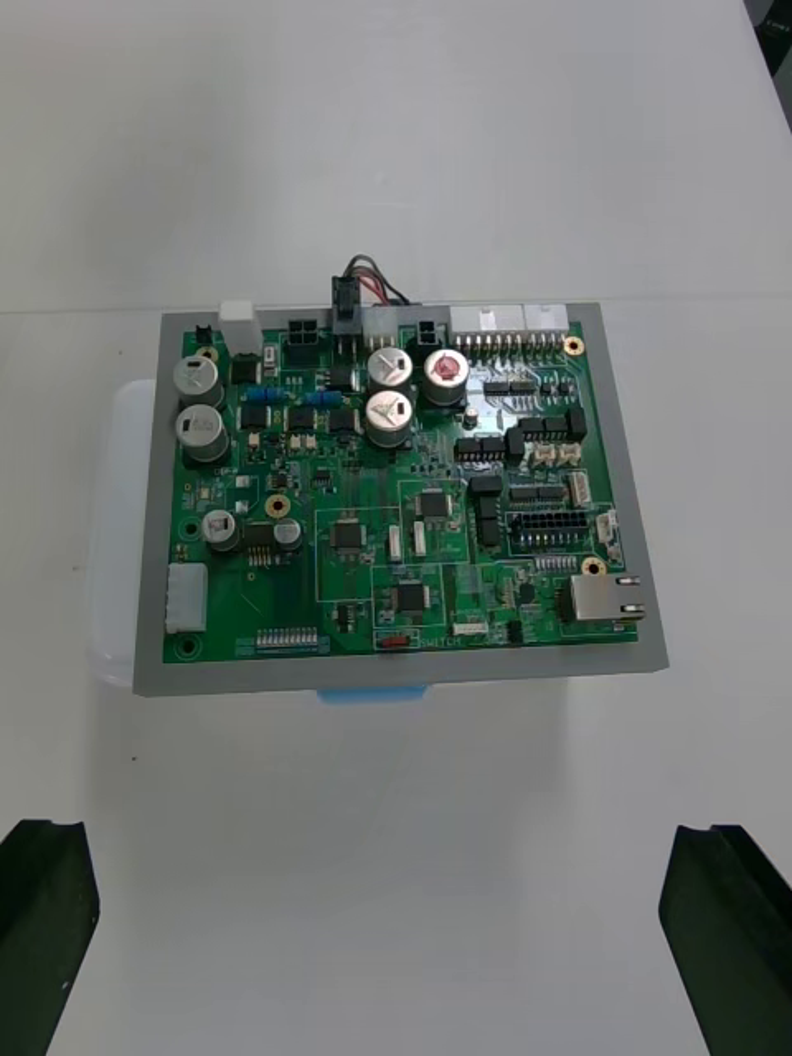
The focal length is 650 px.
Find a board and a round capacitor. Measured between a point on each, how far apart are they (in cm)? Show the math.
Board: pixel (358, 566), depth: about 24.2 cm
Round capacitor: pixel (386, 419), depth: about 24.5 cm
Gap in the image plane: about 5.6 cm
Depth gap = 24.5 - 24.2 = 0.3 cm
Distance = sqrt(gap in the image plane^2 + depth gap^2) = sqrt(5.6^2 + 0.3^2) = 5.6 cm
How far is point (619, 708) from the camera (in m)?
0.37
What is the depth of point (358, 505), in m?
0.25
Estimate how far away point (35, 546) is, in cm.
38.8
